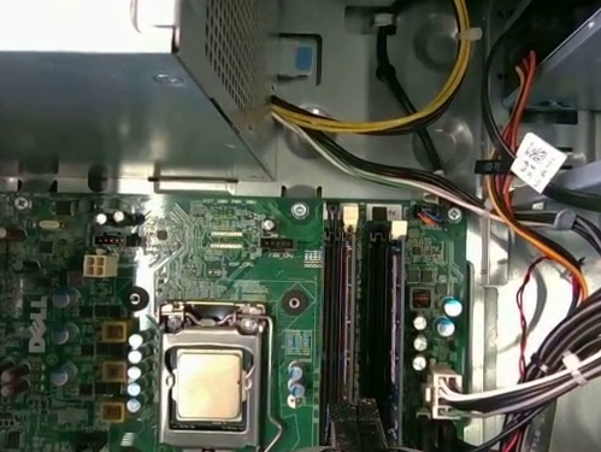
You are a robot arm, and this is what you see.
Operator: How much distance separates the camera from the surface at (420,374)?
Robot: 0.207 m
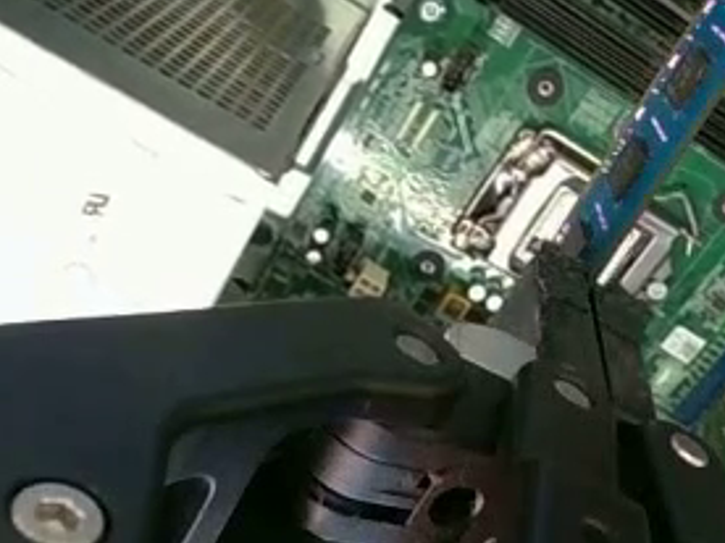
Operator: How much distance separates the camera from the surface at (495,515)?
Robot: 0.097 m
